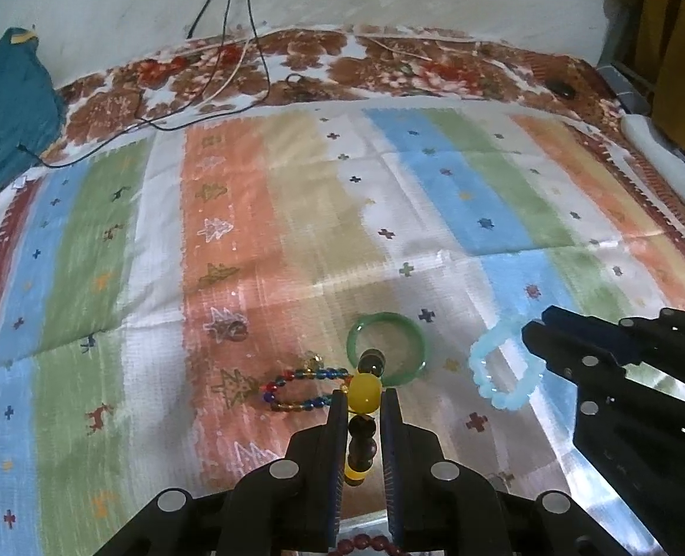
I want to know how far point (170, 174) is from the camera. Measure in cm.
46.5 centimeters

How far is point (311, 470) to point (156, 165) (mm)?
535 millimeters

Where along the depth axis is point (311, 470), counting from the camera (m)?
0.076 meters

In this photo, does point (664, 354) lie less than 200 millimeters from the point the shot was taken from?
Yes

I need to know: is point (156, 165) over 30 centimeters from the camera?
Yes

